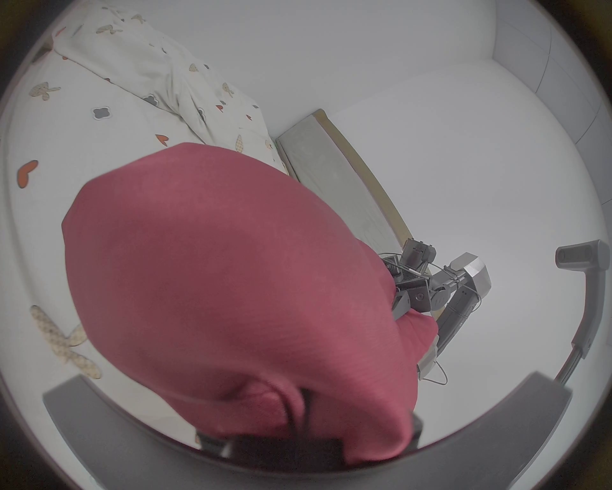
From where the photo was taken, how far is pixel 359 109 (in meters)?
0.988

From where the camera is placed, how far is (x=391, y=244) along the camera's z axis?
0.690 meters

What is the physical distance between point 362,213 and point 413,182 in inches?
15.66

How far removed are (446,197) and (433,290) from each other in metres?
0.754

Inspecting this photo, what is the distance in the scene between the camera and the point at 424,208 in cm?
77.0

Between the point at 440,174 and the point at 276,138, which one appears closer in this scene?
the point at 440,174

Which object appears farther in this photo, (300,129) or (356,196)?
(300,129)

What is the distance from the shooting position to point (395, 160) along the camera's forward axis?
0.854 m

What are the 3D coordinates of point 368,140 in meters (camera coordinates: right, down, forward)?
(0.411, -0.695, 0.935)

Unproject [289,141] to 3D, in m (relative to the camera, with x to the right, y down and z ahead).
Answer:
(-0.114, -0.712, 1.008)

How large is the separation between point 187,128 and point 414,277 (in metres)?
0.596

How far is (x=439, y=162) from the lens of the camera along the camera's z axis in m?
0.744

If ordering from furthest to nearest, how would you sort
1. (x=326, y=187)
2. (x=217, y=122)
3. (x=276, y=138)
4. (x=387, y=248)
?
(x=276, y=138) → (x=326, y=187) → (x=387, y=248) → (x=217, y=122)

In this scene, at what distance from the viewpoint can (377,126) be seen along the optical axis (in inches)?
36.23

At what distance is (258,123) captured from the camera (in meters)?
0.616

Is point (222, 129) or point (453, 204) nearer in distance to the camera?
point (222, 129)

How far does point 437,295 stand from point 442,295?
0.016 meters

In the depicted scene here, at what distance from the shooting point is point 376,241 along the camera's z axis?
71.8cm

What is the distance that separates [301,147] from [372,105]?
0.677 meters

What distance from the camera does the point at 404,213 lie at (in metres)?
0.809

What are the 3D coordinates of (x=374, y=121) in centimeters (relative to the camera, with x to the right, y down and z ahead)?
(47.7, -87.4, 93.4)

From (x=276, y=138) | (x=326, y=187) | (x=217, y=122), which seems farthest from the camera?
(x=276, y=138)

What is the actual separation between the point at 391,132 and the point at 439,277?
1033 mm
